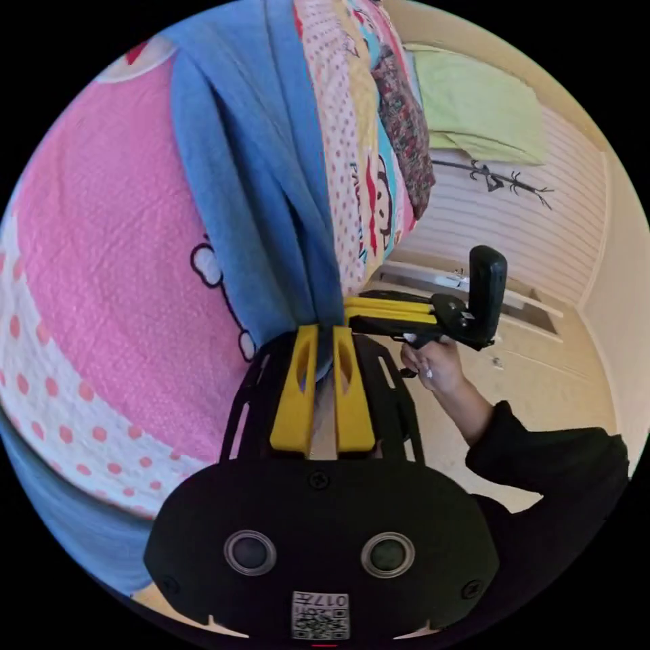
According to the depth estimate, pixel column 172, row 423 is 8.9 cm from the camera.
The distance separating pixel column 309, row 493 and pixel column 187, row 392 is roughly 10.1 cm.
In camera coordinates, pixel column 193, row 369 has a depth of 9.9 cm.
